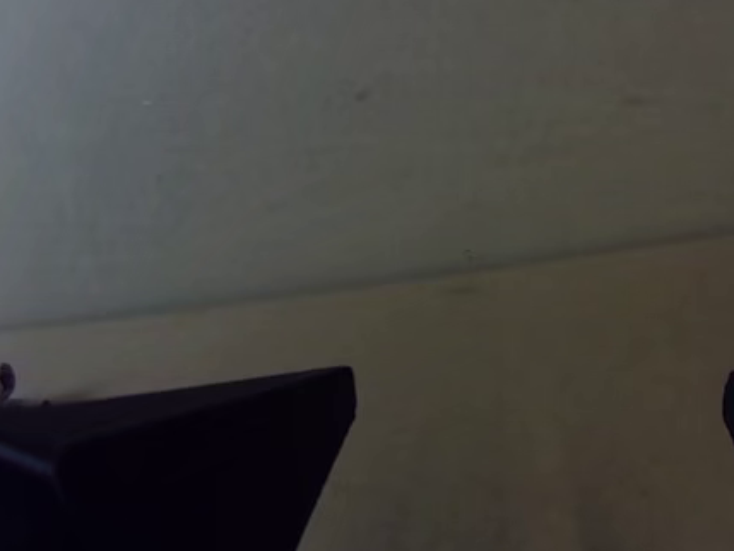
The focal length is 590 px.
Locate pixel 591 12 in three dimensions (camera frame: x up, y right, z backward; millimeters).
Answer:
(240, 193, -467)

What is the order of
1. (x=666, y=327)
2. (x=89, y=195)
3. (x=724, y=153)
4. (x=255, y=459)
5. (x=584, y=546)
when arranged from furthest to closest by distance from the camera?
(x=89, y=195) > (x=724, y=153) > (x=666, y=327) > (x=584, y=546) > (x=255, y=459)

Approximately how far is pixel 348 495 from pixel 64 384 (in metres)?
0.356

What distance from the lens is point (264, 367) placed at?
46.7cm

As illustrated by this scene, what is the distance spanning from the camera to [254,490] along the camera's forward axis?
0.080m

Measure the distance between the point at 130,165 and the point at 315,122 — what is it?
0.773ft

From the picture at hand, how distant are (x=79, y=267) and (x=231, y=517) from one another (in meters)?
0.723

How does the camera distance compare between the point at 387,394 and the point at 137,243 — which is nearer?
the point at 387,394

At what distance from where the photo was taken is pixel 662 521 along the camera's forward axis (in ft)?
0.720

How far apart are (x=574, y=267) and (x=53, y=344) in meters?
0.580

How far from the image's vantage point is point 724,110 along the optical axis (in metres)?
0.464

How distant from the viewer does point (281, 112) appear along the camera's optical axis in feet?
1.871

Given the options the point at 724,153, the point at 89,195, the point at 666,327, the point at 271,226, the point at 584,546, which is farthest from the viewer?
the point at 89,195

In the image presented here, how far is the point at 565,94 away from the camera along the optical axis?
1.638 feet

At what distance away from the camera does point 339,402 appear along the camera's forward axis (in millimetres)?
104

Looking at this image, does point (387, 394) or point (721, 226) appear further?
point (721, 226)

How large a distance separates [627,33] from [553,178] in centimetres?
15.6

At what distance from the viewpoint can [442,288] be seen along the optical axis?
540 millimetres

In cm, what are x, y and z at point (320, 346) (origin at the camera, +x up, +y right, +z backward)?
(-5.8, -3.9, -48.2)

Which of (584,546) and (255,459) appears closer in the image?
(255,459)

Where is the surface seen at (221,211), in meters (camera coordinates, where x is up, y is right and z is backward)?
(0.066, -0.160, -0.622)

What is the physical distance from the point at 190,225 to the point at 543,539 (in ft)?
1.689

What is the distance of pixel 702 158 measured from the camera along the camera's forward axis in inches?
19.10
